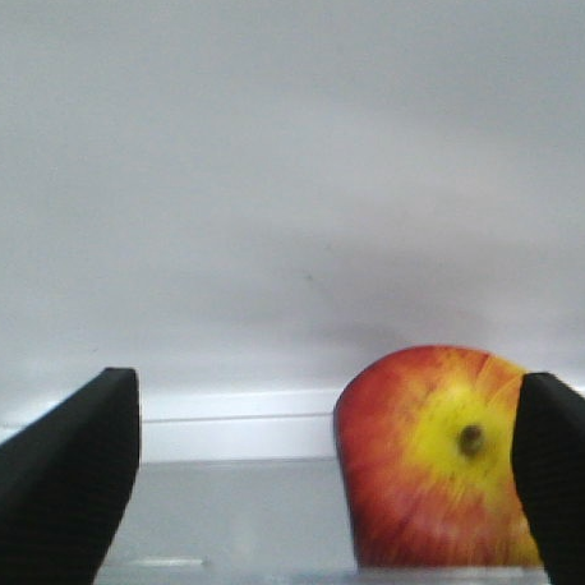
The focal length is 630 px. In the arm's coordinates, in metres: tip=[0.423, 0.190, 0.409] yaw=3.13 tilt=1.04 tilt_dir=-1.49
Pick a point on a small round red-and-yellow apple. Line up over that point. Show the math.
Small round red-and-yellow apple: at (436, 463)
Spot straight below the gripper: (367, 511)
Gap right in the picture ≈ 0.019 m
Gap up in the picture ≈ 0.010 m
Picture right, in the arm's axes = (cos(yaw), sin(yaw)) = (cos(3.13), sin(3.13)) = (-1.000, 0.012)
Picture up, in the arm's axes = (-sin(yaw), cos(yaw)) = (-0.012, -1.000)
Move = gap right × picture right + gap up × picture up = 0.019 × (-1.000, 0.012) + 0.010 × (-0.012, -1.000) = (-0.019, -0.010) m
Goal = tip + move = (0.423, 0.190) + (-0.019, -0.010) = (0.404, 0.180) m
Distance to move = √((-0.019)² + (-0.010)²) = 0.021 m
Lined up before the move (within 0.02 m)? 0.021 ≥ 0.02, so no
